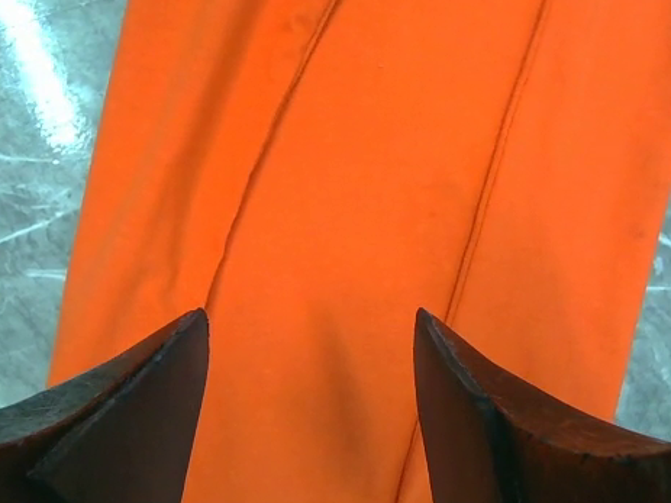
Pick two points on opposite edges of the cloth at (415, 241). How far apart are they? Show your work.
Physical span ≈ 26.8 cm
Opposite edges: (91, 176), (643, 287)
Span in the image = sqrt((643 - 91)^2 + (287 - 176)^2) = 563 px
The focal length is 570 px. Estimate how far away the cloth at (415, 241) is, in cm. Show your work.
Depth = focal length * physical span / span in the image = 570 * 26.8 / 563 = 27.1 cm
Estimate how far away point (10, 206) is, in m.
0.241
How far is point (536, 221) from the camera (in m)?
0.273
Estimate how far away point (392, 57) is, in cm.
25.0
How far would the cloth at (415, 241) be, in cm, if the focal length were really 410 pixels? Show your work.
Depth = focal length * physical span / span in the image = 410 * 26.8 / 563 = 19.5 cm
